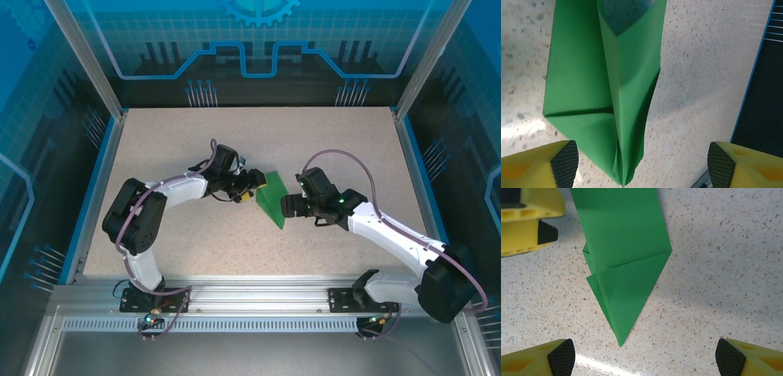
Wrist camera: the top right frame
the paper at [604, 83] lateral side vs the fingertips ... left
forward distance from the gripper tips along the tool axis to the paper at [604, 83] ... 7.0cm
